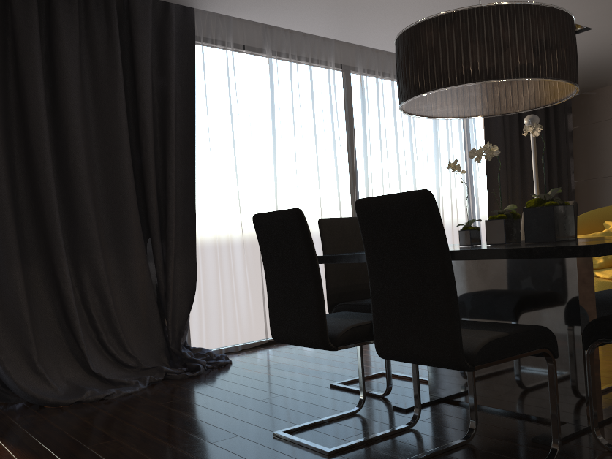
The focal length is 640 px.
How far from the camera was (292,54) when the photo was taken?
18.7 ft

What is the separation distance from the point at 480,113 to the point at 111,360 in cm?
277

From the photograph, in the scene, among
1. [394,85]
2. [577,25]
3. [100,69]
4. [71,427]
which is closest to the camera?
[71,427]

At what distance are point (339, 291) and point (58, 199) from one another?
1.90 m

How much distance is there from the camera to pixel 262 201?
17.8ft

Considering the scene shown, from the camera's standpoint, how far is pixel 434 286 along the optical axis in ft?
6.43

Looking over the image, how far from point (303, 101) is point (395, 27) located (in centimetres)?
109

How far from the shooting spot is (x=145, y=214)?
469 centimetres

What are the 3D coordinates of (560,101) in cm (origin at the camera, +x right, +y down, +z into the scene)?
(120, -61, 296)

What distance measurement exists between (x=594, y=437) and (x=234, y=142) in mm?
3640

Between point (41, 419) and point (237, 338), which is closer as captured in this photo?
point (41, 419)

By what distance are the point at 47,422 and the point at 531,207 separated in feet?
8.64

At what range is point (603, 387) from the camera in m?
3.05

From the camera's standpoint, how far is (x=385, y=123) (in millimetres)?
6480

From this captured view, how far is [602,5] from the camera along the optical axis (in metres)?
4.81

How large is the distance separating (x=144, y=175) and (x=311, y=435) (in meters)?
2.47

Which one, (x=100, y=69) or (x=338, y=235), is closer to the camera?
(x=338, y=235)

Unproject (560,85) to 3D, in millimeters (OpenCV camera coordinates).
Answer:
(1076, -612, 2651)

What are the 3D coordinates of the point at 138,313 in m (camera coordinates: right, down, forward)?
(-1.13, 0.58, 4.49)

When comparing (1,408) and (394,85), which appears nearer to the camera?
(1,408)

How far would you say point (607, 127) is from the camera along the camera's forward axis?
766 centimetres

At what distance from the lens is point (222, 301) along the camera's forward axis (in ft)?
16.8

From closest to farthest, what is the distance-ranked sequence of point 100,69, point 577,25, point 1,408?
1. point 1,408
2. point 100,69
3. point 577,25
